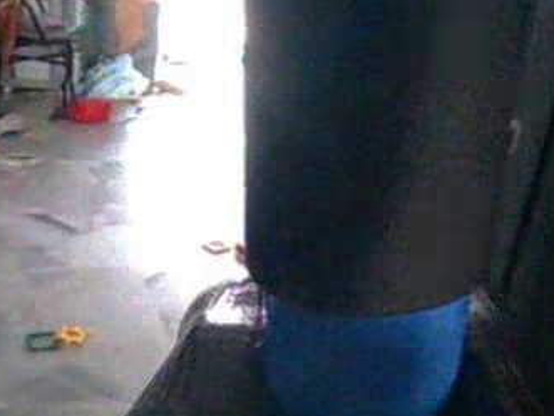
i need the depth for the spot at pixel (x=194, y=413)
Measure in centimetres.
=> 6 cm, roughly.
The spot at pixel (x=203, y=383) is less than 4 cm from camera, true? (Y/N)
=> N
What's the distance from my viewpoint to the spot at pixel (x=243, y=413)? Measure in centimetres.
=> 6 cm or so.
What's the depth of the spot at pixel (x=419, y=411) in this frame? Measure in centimetres.
=> Maybe 7 cm.
Camera distance of the spot at pixel (x=298, y=279)? Measure in centimetres.
=> About 6 cm.
